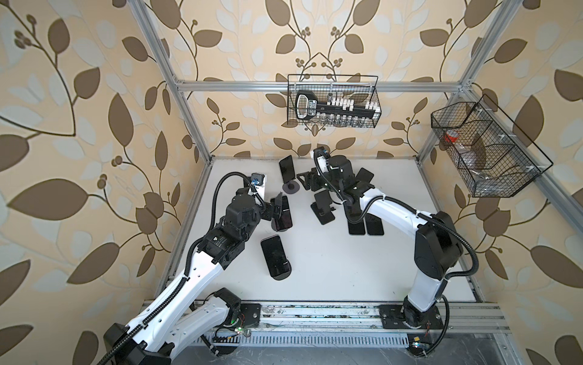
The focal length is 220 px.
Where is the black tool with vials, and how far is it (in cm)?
(337, 110), 85.6 cm
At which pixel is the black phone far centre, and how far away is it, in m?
(286, 161), 0.976 m
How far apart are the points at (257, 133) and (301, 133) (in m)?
0.229
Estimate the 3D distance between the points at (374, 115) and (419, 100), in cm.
30.6
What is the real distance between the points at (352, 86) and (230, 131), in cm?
62.4
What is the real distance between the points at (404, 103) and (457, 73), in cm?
21.2
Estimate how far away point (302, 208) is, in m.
1.041
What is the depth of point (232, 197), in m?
0.540
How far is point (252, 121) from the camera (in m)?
1.088
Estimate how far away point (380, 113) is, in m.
0.846
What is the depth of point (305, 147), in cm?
122.1
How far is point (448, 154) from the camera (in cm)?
81.8
